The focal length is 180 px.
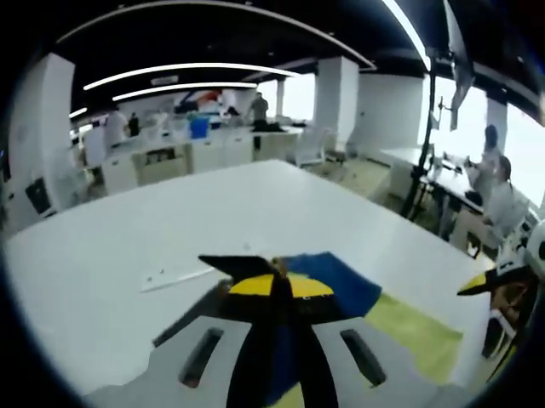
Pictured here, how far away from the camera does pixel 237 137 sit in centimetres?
218.9

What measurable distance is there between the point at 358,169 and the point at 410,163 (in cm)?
227.6

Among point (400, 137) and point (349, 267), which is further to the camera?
point (400, 137)

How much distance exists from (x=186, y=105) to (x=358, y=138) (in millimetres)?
5441

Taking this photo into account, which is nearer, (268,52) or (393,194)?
(393,194)

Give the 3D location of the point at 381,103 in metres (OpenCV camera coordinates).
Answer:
(2.616, -2.450, 3.593)

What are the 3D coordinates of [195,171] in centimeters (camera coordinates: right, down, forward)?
(-102.4, -34.3, 203.0)

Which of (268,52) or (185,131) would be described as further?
(268,52)

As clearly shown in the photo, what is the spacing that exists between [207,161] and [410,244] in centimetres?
216.5

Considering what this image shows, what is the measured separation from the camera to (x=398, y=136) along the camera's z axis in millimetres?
3519

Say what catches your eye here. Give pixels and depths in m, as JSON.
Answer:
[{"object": "template", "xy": [179, 276], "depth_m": 0.293}]

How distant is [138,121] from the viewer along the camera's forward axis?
4062 millimetres

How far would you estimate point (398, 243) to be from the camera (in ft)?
1.311

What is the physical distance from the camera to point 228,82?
5.407 meters

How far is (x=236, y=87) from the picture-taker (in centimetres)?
570.0

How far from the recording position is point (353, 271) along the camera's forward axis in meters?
0.320

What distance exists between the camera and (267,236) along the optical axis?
429 millimetres

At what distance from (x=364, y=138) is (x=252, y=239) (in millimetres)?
4850
